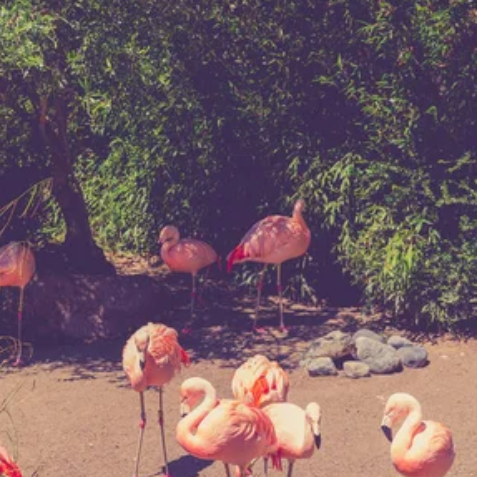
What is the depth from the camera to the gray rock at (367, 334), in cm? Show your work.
Edge pixels: (352, 335), (383, 337)
True size parallel to the image plane ≈ 23.2 cm
Size in the image = √((383 - 352)² + (337 - 335)²) = 31 px
Focal length ≈ 1440 px
Distance = focal length · true size / size in the image = 1440 · 23.2 / 31 = 1077.7 cm
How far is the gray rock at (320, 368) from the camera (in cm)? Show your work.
Edge pixels: (305, 367), (337, 366)
True size parallel to the image plane ≈ 22.3 cm
Size in the image = √((337 - 305)² + (367 - 366)²) = 32 px
Distance = focal length · true size / size in the image = 1440 · 22.3 / 32 = 1003.5 cm
